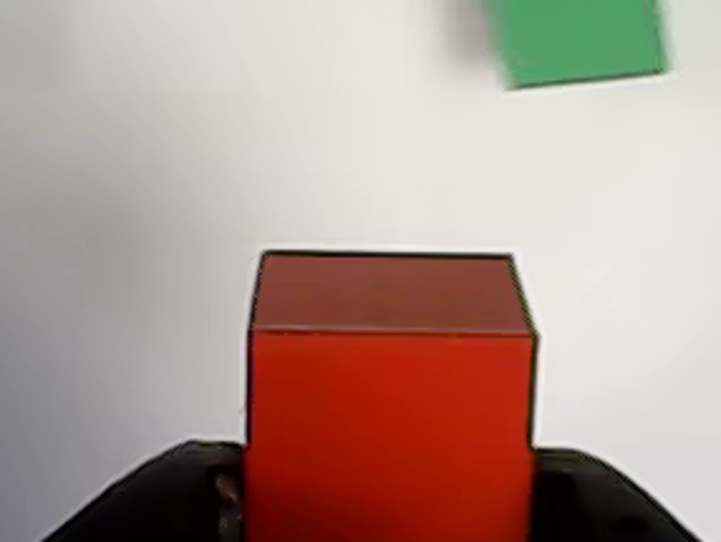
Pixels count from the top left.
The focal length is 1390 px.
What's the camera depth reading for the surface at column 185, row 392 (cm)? 21.8 cm, roughly.
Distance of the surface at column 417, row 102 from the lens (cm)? It's roughly 19.9 cm from the lens.
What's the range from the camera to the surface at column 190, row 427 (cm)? About 22.0 cm.
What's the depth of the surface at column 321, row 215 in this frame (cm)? 20.6 cm.
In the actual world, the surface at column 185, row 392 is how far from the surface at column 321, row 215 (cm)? Somewhere around 3.7 cm.
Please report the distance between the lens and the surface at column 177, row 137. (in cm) Estimated at 20.5 cm.
